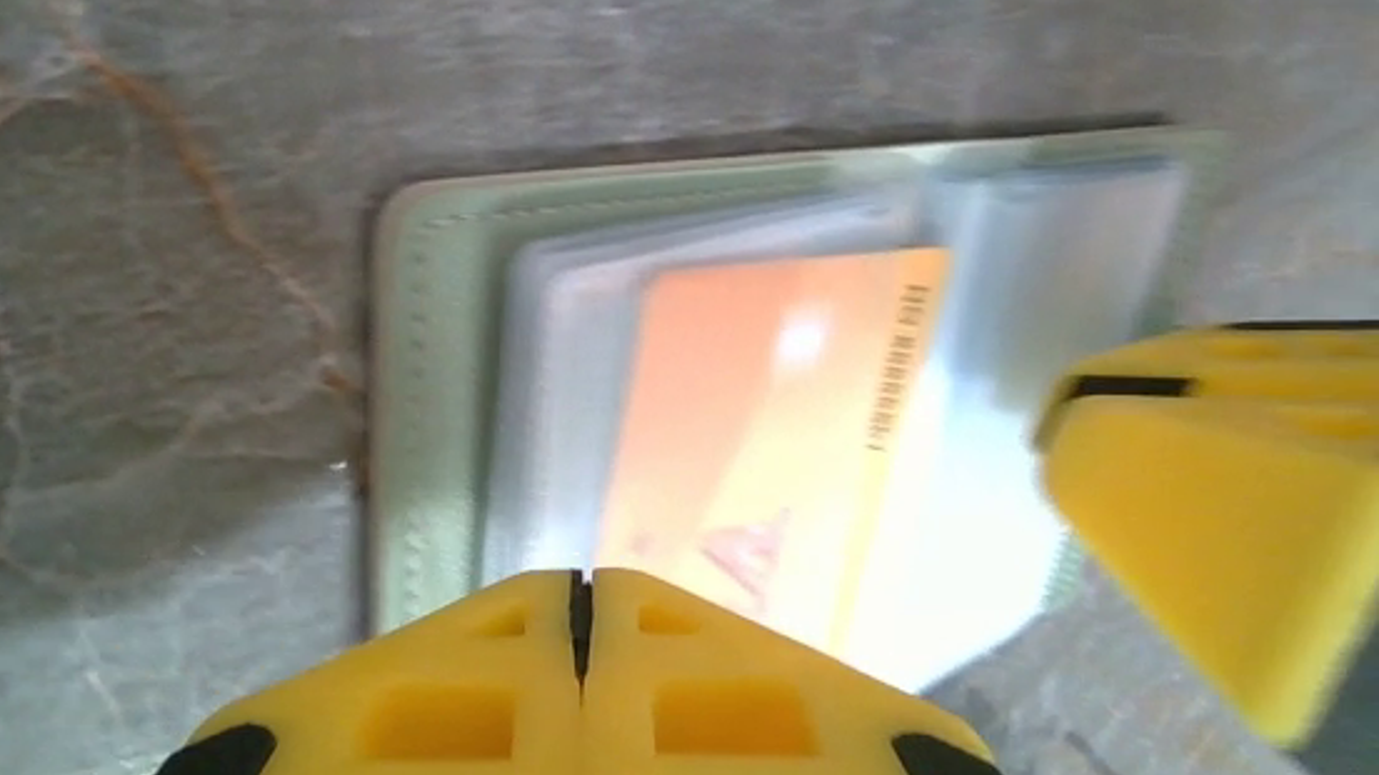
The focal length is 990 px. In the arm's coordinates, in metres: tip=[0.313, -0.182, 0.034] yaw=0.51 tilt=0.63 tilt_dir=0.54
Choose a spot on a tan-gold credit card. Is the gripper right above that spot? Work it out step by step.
Tan-gold credit card: pixel (780, 443)
Where the gripper would land: (461, 498)
Offset right in the picture ≈ 0.042 m
Offset up in the picture ≈ -0.006 m (measured in the arm's xy plane; from this camera angle, the point appears above the landing spot)
Picture right, in the arm's axes = (cos(yaw), sin(yaw)) = (cos(0.51), sin(0.51)) = (0.873, 0.488)
Picture up, in the arm's axes = (-sin(yaw), cos(yaw)) = (-0.488, 0.873)
Move = offset right × picture right + offset up × picture up = 0.042 × (0.873, 0.488) + (-0.006) × (-0.488, 0.873) = (0.040, 0.015) m
New position = tip + move = (0.313, -0.182) + (0.040, 0.015) = (0.353, -0.167) m
Distance to move = √(0.040² + 0.015²) = 0.043 m
Lined up (within 0.02 m)? 0.043 ≥ 0.02, so no
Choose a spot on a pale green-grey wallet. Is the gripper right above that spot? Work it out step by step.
Pale green-grey wallet: pixel (425, 408)
Where the gripper would land: (461, 498)
Offset right in the picture ≈ -0.004 m
Offset up in the picture ≈ 0.014 m
Picture right, in the arm's axes = (cos(yaw), sin(yaw)) = (cos(0.51), sin(0.51)) = (0.873, 0.488)
Picture up, in the arm's axes = (-sin(yaw), cos(yaw)) = (-0.488, 0.873)
Move = offset right × picture right + offset up × picture up = -0.004 × (0.873, 0.488) + 0.014 × (-0.488, 0.873) = (-0.010, 0.010) m
New position = tip + move = (0.313, -0.182) + (-0.010, 0.010) = (0.303, -0.172) m
Distance to move = √((-0.010)² + 0.010²) = 0.014 m
Lined up (within 0.02 m)? 0.014 < 0.02, so yes
